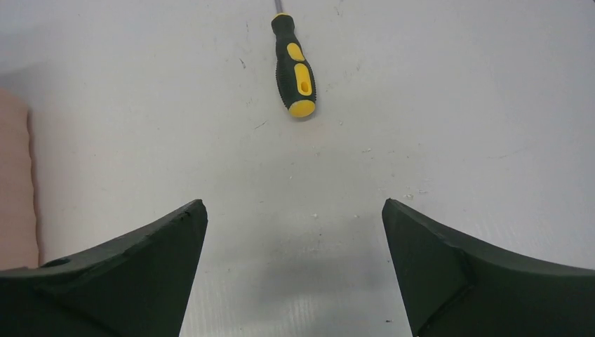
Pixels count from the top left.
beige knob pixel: no beige knob in this image
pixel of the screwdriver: (296, 67)
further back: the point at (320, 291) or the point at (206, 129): the point at (206, 129)
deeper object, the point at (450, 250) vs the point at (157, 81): the point at (157, 81)
